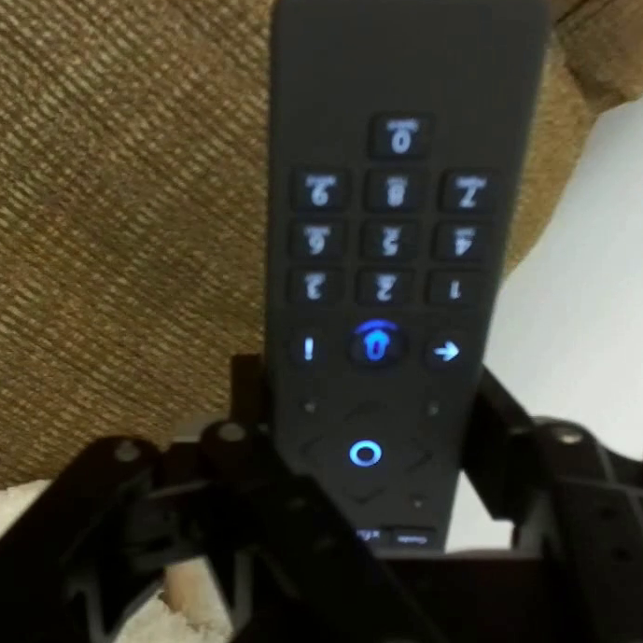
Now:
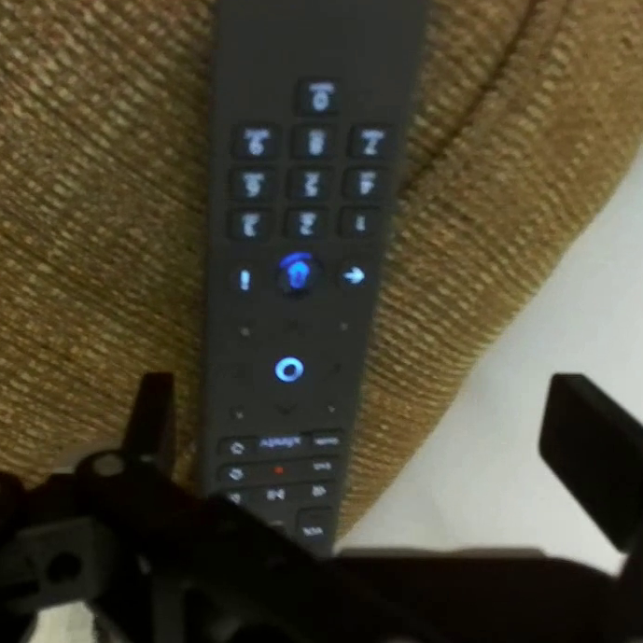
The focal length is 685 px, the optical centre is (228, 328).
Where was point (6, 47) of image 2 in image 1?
[108, 109]
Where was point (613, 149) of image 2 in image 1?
[544, 200]
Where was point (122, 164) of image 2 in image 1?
[194, 201]
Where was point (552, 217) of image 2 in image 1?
hidden
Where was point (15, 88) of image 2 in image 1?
[112, 140]
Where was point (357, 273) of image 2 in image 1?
moved
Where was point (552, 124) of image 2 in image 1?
hidden
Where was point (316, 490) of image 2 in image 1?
moved
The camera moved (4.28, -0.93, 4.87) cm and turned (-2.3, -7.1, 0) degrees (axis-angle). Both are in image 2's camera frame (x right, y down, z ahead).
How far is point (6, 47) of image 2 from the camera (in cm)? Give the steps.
In image 1: (108, 109)
Lens distortion: small
Without the rotation = (108, 109) rotated by (2.3, 7.1, 0) degrees = (193, 82)
Parallax in x = 193 - 6 = 187 px
Pixels from centre = 193 - 228 = -35 px
Depth = (focal length * move right - pixels from centre * move ahead) / parallax = (685 * 4.28 - (-35) * 4.87) / 187 = (2931.8 - (-170.45)) / 187 = 3102.25 / 187 = 16.6 cm
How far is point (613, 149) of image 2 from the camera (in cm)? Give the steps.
In image 1: (544, 200)
Lens distortion: small
Without the rotation = (544, 200) rotated by (2.3, 7.1, 0) degrees = (657, 161)
Parallax in x = 657 - 613 = 44 px
Pixels from centre = 657 - 228 = 429 px
Depth = (focal length * move right - pixels from centre * move ahead) / parallax = (685 * 4.28 - 429 * 4.87) / 44 = (2931.8 - 2089.23) / 44 = 842.57 / 44 = 19.1 cm
